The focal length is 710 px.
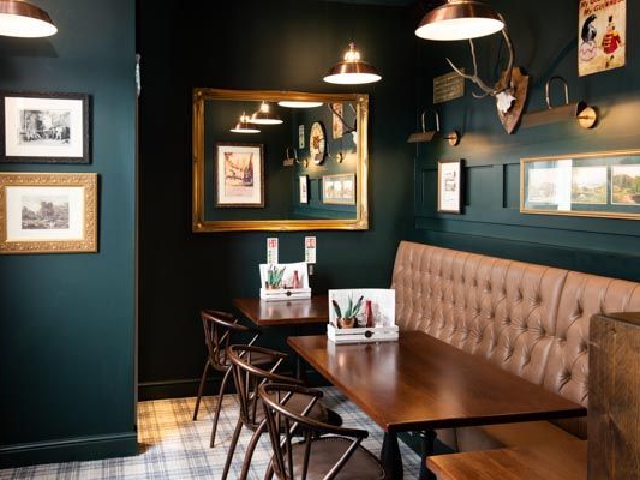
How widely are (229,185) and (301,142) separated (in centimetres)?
67

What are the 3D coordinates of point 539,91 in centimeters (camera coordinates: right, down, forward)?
(125, -84, 405)

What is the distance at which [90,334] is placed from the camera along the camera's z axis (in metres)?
4.16

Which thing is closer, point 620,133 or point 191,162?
point 620,133

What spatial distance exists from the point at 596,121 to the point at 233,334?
3129 millimetres

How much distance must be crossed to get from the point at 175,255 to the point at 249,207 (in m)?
0.66

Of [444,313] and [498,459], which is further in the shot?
[444,313]

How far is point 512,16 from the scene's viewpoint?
14.3ft

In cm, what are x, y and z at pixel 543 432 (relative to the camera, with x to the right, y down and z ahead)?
(99, 85, 315)

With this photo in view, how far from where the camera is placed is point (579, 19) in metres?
3.70

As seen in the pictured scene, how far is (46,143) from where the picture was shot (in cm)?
403

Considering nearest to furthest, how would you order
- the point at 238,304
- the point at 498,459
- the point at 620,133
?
1. the point at 498,459
2. the point at 620,133
3. the point at 238,304

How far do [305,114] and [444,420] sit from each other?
366 cm

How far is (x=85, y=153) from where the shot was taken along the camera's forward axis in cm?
409

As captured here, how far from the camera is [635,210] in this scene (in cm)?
331

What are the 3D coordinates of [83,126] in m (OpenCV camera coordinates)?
(-1.34, -0.64, 4.08)

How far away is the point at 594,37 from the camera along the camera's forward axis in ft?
11.7

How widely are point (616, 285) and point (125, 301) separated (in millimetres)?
2681

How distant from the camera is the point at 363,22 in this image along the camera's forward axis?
224 inches

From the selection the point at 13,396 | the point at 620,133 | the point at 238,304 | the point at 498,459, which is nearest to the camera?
the point at 498,459

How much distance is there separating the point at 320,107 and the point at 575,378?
3211 mm

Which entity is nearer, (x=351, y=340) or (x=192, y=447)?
(x=351, y=340)

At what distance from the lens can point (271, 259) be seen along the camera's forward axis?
18.3 feet
